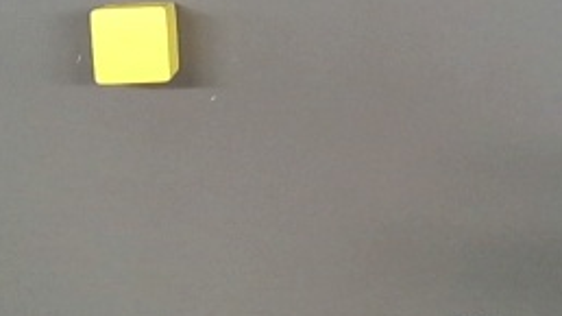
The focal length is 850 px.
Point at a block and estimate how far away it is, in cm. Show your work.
Pixel: (133, 35)
Opposite edges: (92, 43), (177, 43)
Size in pixels = 177 - 92 = 85 px
True size ≈ 5.4 cm
Depth = focal length * true size / size in pixels = 850 * 5.4 / 85 = 54.0 cm
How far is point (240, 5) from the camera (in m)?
0.59
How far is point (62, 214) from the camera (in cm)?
61.1
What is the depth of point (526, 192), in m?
0.60
